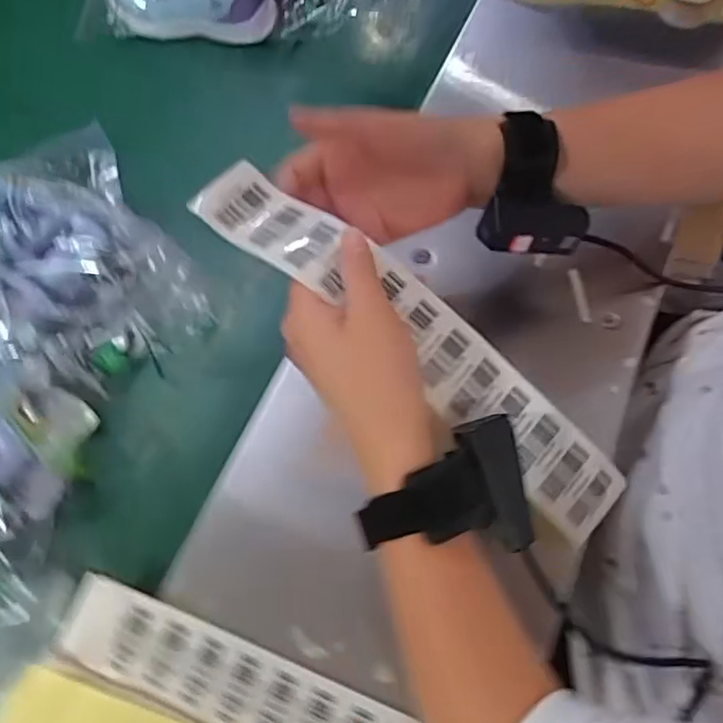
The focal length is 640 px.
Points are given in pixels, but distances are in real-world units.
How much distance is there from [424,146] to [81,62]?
0.696m

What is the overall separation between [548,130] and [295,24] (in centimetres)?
32.8

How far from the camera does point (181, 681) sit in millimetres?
392

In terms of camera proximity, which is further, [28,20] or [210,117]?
[210,117]

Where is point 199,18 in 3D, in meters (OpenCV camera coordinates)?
(-0.160, -0.340, 0.630)

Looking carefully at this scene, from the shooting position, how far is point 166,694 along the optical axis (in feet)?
1.277

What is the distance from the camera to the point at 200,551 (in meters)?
0.427

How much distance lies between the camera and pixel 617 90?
0.716 metres

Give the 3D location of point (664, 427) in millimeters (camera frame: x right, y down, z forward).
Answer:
(220, 48, 462)

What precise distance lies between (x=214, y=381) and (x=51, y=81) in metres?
0.634

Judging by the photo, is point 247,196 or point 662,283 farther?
point 662,283

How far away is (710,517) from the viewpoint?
375 millimetres

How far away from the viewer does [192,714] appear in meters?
0.384

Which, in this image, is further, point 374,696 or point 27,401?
point 27,401

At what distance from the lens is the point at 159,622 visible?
0.407 meters

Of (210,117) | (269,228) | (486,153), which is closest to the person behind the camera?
(269,228)

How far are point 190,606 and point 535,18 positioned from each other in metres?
0.665

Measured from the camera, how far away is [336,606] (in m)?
0.411

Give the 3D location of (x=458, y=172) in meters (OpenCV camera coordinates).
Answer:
(0.064, -0.125, 0.419)

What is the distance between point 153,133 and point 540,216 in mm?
779

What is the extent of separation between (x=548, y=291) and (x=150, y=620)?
39.8 cm

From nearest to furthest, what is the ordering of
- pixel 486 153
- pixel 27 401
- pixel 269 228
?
pixel 269 228
pixel 486 153
pixel 27 401

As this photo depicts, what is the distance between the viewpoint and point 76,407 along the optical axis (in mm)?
480
